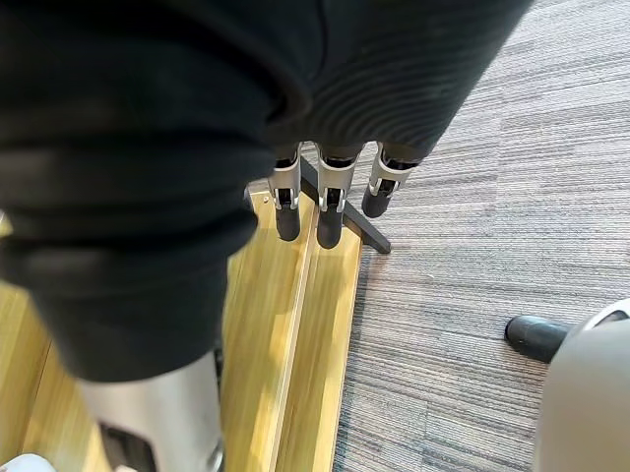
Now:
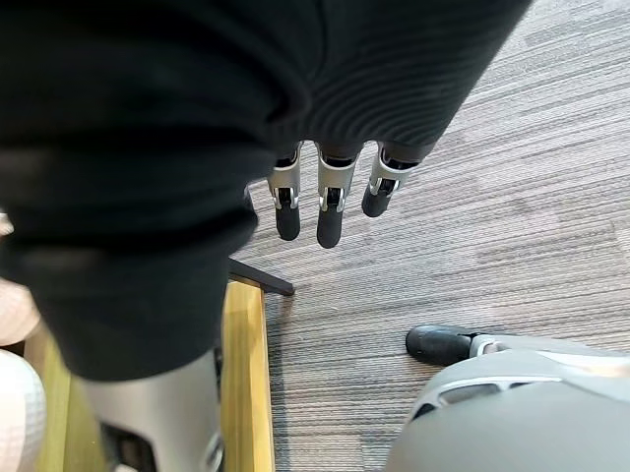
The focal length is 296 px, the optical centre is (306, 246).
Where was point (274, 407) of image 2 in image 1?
[348, 352]
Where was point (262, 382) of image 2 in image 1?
[344, 326]
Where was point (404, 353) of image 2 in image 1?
[500, 338]
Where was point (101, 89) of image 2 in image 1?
on the gripper
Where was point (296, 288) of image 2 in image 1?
[393, 248]
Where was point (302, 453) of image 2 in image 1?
[365, 400]
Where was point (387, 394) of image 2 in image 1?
[468, 374]
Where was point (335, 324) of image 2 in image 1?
[427, 291]
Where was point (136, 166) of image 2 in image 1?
on the gripper
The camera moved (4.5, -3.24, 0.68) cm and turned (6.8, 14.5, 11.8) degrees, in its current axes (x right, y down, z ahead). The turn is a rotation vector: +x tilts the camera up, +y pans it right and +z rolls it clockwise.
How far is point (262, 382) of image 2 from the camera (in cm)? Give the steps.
Match in image 1: (344, 326)
Lens distortion: small
With the camera's turn undone = (344, 326) rotated by (-6.8, -14.5, -11.8) degrees = (289, 362)
Disparity in x = 289 - 262 = 27 px
Pixels from centre = 289 - 306 = -17 px
Depth = (focal length * move right - pixels from centre * move ahead) / disparity = (296 * 4.5 - (-17) * 0.68) / 27 = (1332 - (-11.56)) / 27 = 1343.56 / 27 = 49.8 cm
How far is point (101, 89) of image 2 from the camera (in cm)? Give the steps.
Match in image 1: it moves with the camera, so can't triangulate
Estimated depth ~ 3.4 cm
